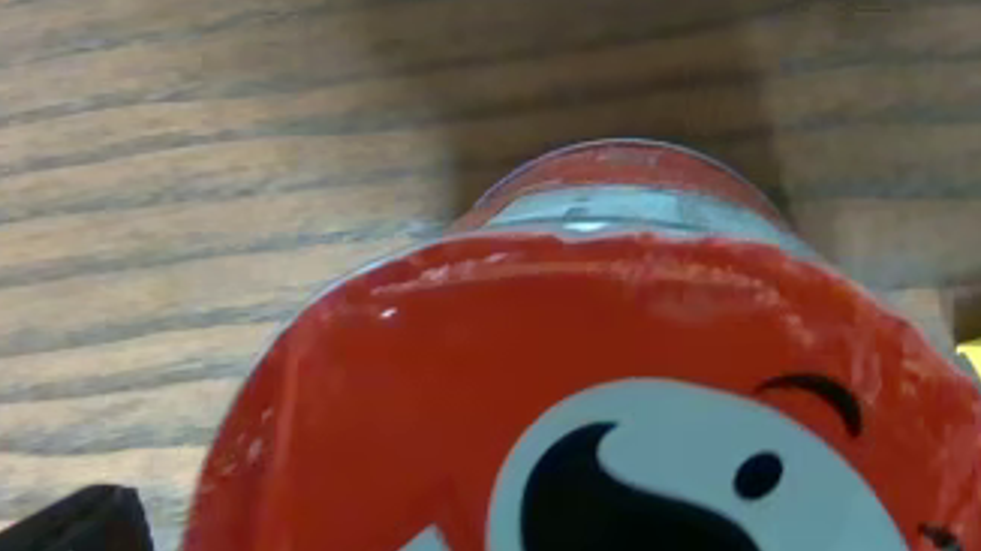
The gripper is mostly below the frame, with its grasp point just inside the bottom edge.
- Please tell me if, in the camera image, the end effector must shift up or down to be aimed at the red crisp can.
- It has to go up to point at the red crisp can.
